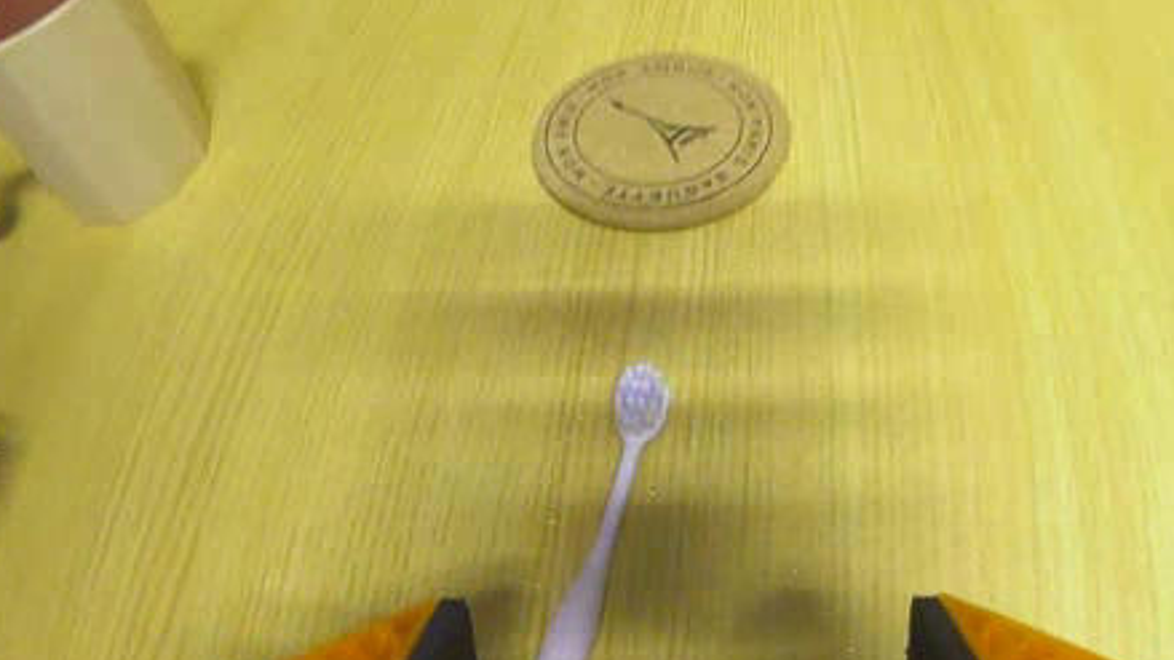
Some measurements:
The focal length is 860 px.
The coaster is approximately 8.9 cm in width.
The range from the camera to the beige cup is 22.8 cm.
